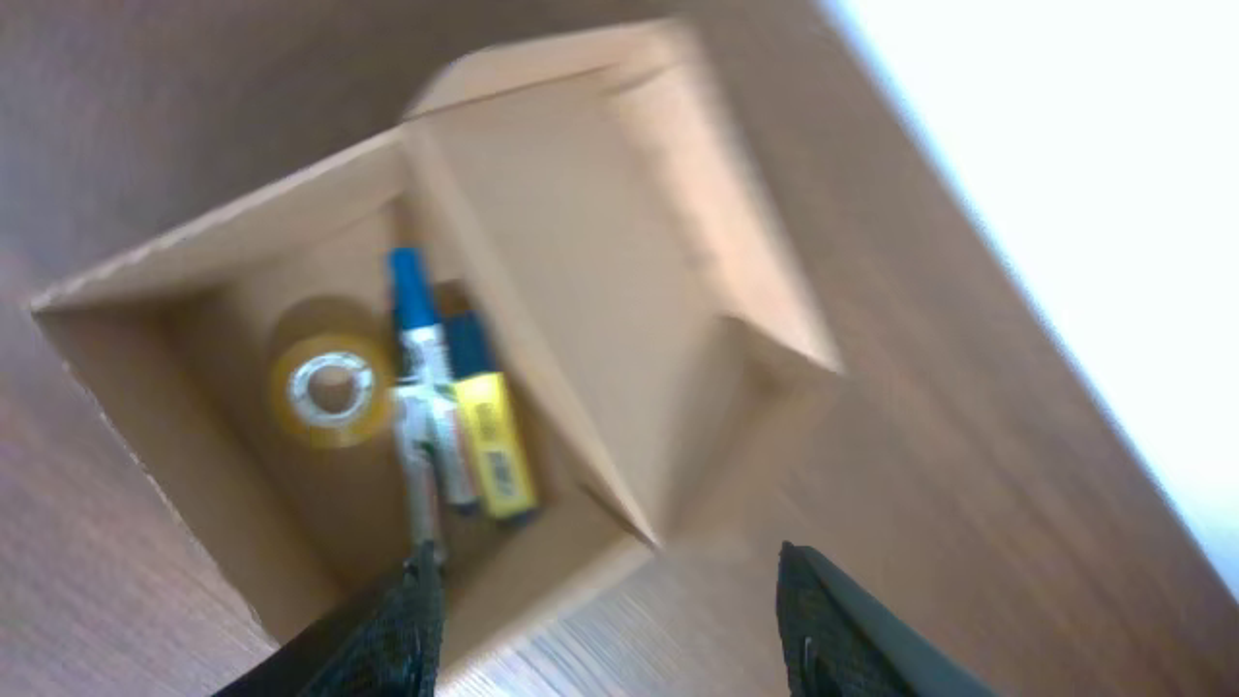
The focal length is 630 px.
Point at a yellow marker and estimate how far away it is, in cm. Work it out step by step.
Position in the image: (484, 405)
Edge pixels: (458, 315), (515, 521)
Size in pixels = √((515 - 458)² + (521 - 315)²) = 214 px
Real size ≈ 11.5 cm
Depth = focal length · real size / size in pixels = 630 · 11.5 / 214 = 33.9 cm
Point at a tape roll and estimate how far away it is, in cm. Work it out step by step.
Position in the image: (333, 380)
Edge pixels: (331, 333), (331, 448)
Size in pixels = 448 - 333 = 115 px
Real size ≈ 5.6 cm
Depth = focal length · real size / size in pixels = 630 · 5.6 / 115 = 30.7 cm
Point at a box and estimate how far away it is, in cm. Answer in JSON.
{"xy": [556, 173], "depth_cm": 26.8}
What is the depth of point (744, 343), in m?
0.336
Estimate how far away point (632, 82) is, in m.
0.309
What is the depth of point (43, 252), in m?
0.274
